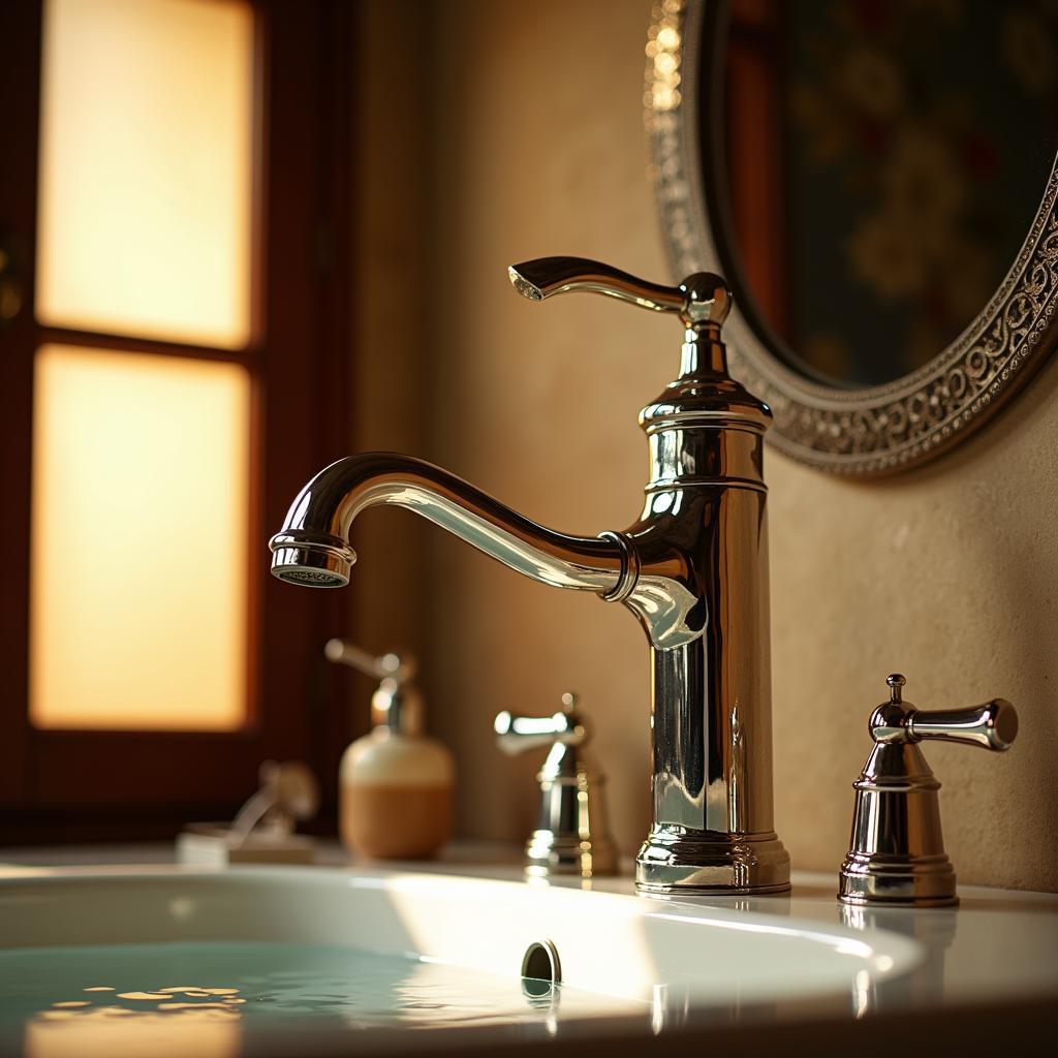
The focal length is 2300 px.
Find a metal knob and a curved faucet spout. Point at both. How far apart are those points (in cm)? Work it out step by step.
Metal knob: at (910, 800), depth: about 108.1 cm
Curved faucet spout: at (441, 505), depth: about 107.6 cm
Difference in the image plane: about 26.0 cm
Depth difference = 108.1 - 107.6 = 0.5 cm
Distance = sqrt(difference in the image plane^2 + depth difference^2) = sqrt(26.0^2 + 0.5^2) = 26.0 cm
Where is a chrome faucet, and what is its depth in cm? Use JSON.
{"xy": [635, 569], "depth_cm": 112.0}
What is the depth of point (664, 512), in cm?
114.6
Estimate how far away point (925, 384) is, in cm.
118.8
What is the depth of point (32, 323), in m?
1.610
